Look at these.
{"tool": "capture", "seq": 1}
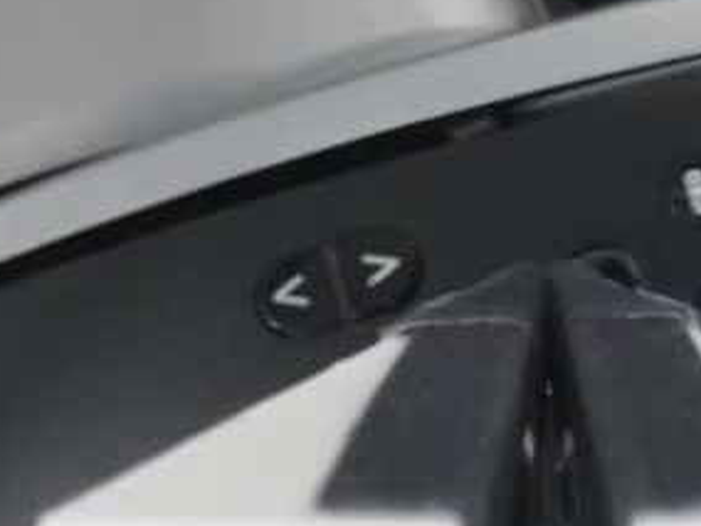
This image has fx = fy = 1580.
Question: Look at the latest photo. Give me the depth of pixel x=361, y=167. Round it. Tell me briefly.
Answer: Pixel x=361, y=167 sits 20 cm from the camera.

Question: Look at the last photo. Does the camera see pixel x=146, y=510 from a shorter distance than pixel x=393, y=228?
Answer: yes

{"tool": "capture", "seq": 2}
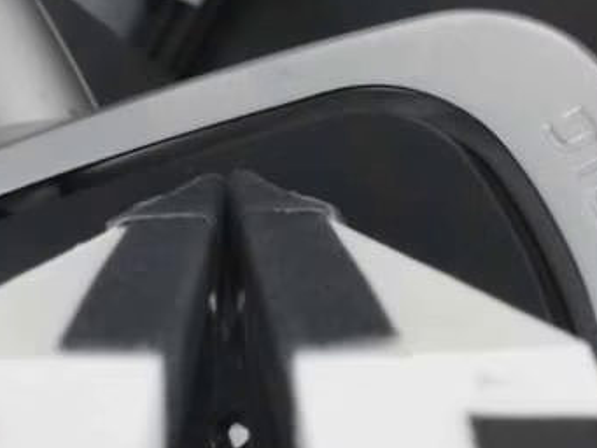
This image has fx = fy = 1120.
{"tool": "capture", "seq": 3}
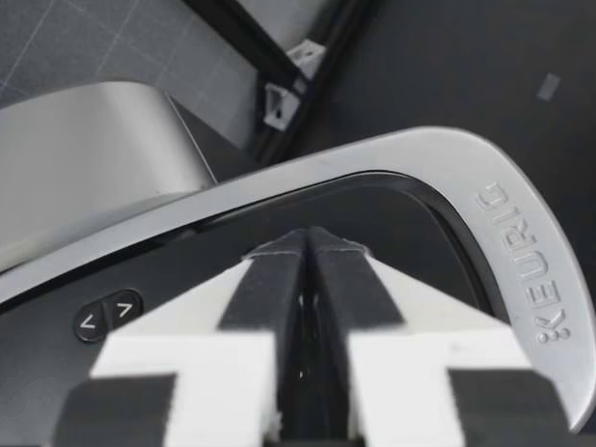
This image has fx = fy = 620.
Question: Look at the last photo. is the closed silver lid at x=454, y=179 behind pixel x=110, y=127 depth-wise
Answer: no

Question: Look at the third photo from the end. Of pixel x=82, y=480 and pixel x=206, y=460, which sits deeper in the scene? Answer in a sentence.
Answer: Between pixel x=206, y=460 and pixel x=82, y=480, the one that lies farther from the camera is pixel x=82, y=480.

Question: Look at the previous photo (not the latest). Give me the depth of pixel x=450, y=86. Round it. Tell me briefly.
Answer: Pixel x=450, y=86 appears at a camera distance of 18 cm.

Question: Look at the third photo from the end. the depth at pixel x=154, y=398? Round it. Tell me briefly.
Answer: Pixel x=154, y=398 has a depth from the camera of 20 cm.

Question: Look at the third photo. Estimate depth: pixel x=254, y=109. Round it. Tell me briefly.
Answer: The depth of pixel x=254, y=109 is 49 cm.

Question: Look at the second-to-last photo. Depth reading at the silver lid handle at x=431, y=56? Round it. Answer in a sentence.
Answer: From the lens, the silver lid handle at x=431, y=56 is about 18 cm away.

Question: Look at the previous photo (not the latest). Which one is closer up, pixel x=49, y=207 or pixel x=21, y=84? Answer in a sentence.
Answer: Comparing pixel x=49, y=207 and pixel x=21, y=84, the smaller distance from the camera belongs to pixel x=49, y=207.

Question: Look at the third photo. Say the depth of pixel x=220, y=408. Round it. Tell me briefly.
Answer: The range from the camera to pixel x=220, y=408 is 6 cm.

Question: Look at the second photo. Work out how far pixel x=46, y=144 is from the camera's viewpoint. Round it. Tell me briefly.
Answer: The distance from the camera to pixel x=46, y=144 is 19 cm.

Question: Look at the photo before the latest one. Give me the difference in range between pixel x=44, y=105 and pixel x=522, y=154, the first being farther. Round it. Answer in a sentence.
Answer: Pixel x=44, y=105 sits deeper in the scene than pixel x=522, y=154, by 4 cm.

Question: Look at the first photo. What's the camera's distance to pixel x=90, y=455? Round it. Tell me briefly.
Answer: Judging by eye, pixel x=90, y=455 is 21 cm from the camera.

